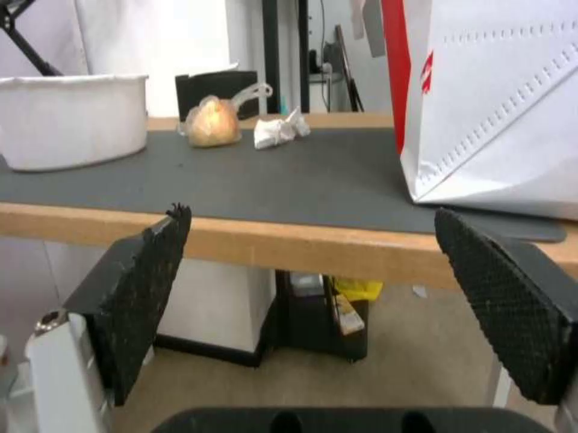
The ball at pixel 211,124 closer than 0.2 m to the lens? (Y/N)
N
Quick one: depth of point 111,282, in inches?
About 3.1 in from the camera.
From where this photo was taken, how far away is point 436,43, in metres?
Close to 0.220 m.
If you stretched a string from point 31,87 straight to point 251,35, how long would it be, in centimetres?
Roughly 81.9 cm.
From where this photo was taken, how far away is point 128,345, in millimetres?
Roughly 80 mm.
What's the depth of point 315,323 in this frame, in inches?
Close to 50.9 in.
